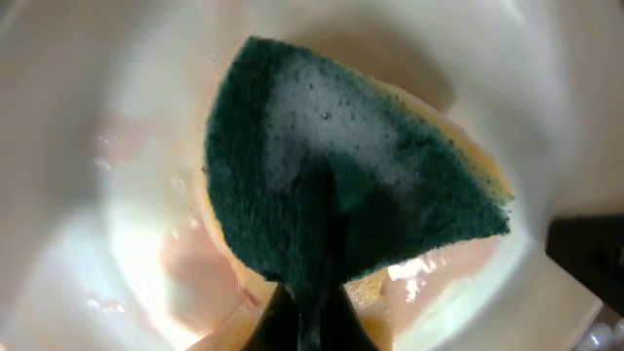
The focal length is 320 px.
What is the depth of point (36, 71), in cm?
8.3
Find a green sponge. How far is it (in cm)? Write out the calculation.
Pixel: (345, 189)
Edge pixels: (265, 276), (402, 104)
Span in the image = √((402 − 265)² + (276 − 104)²) = 220 px
Real span ≈ 5.7 cm
Distance = focal length × real span ÷ span in the image = 320 × 5.7 ÷ 220 = 8.3 cm
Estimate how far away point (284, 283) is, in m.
0.081
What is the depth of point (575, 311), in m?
0.130
